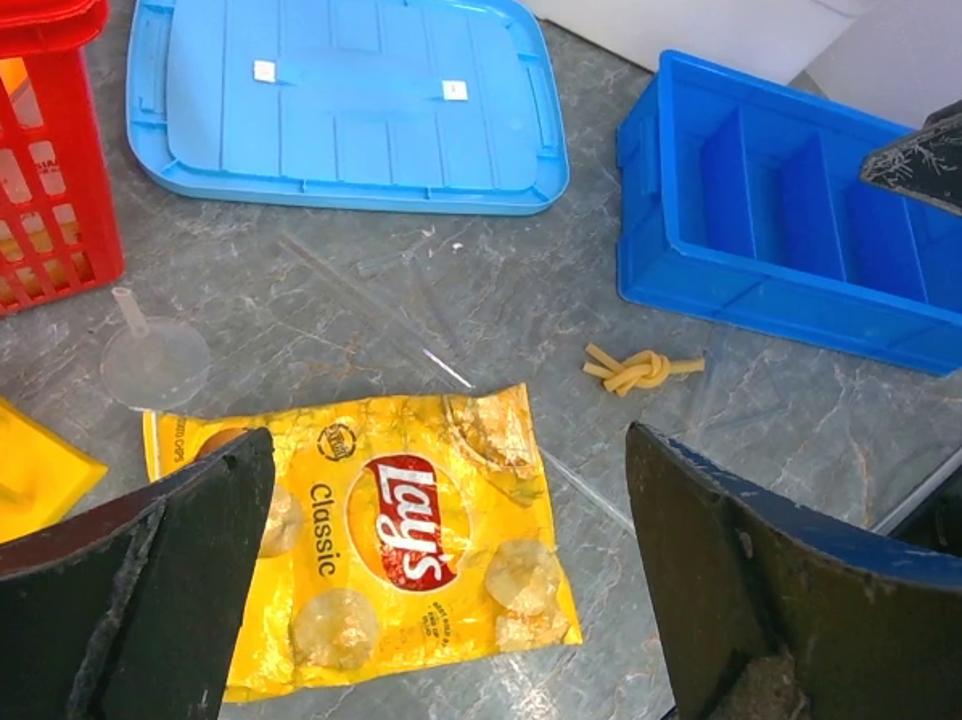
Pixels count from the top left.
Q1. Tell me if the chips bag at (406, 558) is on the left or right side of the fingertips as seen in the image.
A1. left

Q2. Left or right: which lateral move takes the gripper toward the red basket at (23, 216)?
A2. left

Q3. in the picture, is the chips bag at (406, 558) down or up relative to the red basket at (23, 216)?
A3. down

